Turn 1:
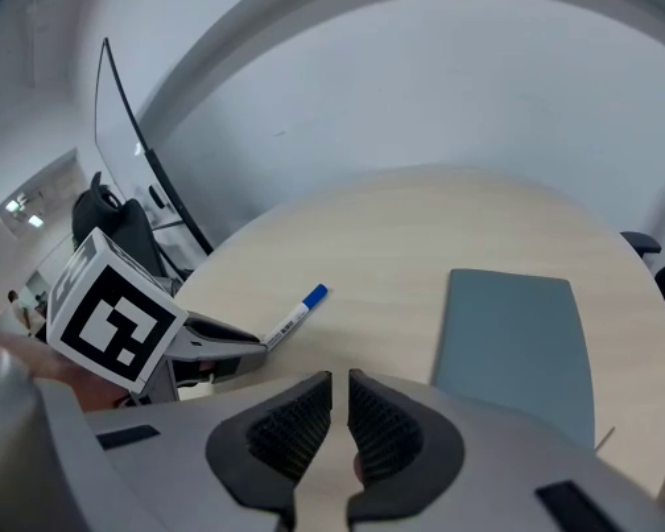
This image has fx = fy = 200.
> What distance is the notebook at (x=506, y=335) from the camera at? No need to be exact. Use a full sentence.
Along the camera's viewing axis, the notebook at (x=506, y=335) is 0.15 m out.
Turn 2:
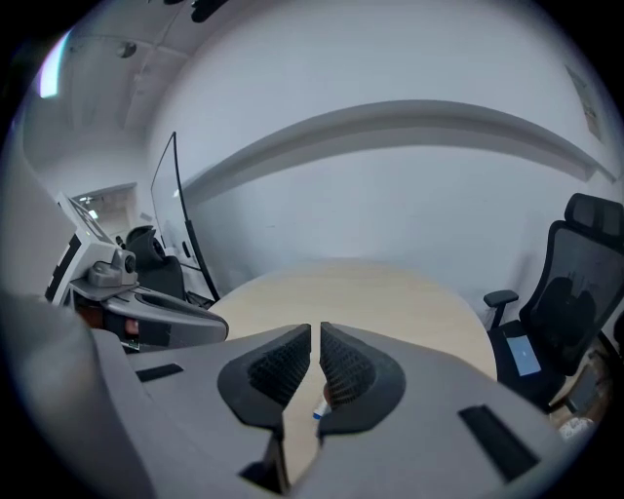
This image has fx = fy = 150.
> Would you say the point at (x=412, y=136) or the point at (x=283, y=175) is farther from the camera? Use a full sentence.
Between the point at (x=412, y=136) and the point at (x=283, y=175), the more distant from the lens is the point at (x=283, y=175).
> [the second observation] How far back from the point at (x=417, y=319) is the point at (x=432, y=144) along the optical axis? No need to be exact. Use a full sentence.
Seen from the camera, the point at (x=432, y=144) lies further off than the point at (x=417, y=319) by about 0.16 m.
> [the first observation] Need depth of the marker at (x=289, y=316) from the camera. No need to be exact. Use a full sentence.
The camera is separated from the marker at (x=289, y=316) by 0.26 m.
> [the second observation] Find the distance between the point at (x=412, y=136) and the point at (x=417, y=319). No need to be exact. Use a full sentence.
The 3D distance between the point at (x=412, y=136) and the point at (x=417, y=319) comes to 0.80 m.
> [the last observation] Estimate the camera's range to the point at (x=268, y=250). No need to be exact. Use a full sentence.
Measured from the camera, the point at (x=268, y=250) is 1.08 m away.
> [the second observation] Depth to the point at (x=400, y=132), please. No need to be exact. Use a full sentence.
The range from the camera to the point at (x=400, y=132) is 0.55 m.
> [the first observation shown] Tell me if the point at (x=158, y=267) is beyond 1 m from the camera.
No
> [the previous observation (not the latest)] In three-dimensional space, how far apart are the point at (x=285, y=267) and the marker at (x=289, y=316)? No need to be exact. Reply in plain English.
Straight-line distance, the point at (x=285, y=267) to the marker at (x=289, y=316): 0.14 m.
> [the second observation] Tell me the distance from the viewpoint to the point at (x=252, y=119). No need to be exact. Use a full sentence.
The camera's distance to the point at (x=252, y=119) comes out to 0.64 m.
